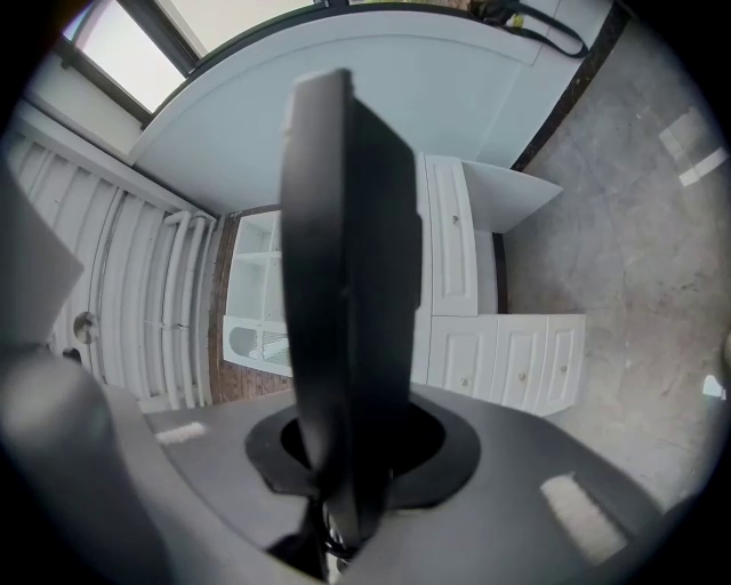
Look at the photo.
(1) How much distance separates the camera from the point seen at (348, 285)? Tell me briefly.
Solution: About 1.8 inches from the camera.
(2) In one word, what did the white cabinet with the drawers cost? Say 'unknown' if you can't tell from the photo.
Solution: Unknown
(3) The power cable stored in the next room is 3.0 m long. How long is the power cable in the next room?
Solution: It's 3.0 m long.
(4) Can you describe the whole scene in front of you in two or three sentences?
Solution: I see a room through a round, wide-angle view, with a large dark gripper part in the middle. Behind it are white cabinets and drawers, one with its door open, beside a grey floor. There are bright windows at the upper left and a white ribbed surface with pipes on the left.
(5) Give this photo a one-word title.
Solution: Cabinets
